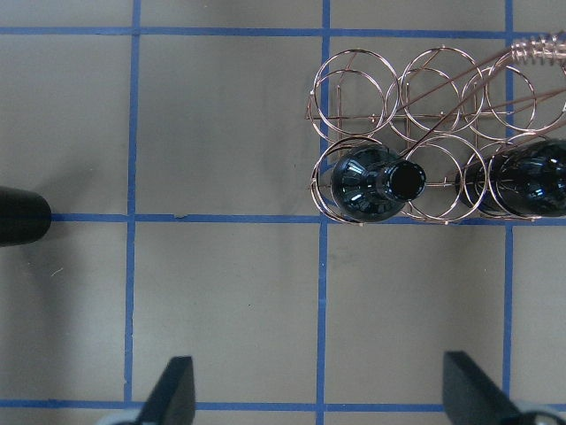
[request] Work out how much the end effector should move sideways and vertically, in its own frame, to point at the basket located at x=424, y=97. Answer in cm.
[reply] Right 16.7 cm, then up 17.1 cm.
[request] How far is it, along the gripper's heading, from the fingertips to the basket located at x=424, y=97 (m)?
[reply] About 0.381 m.
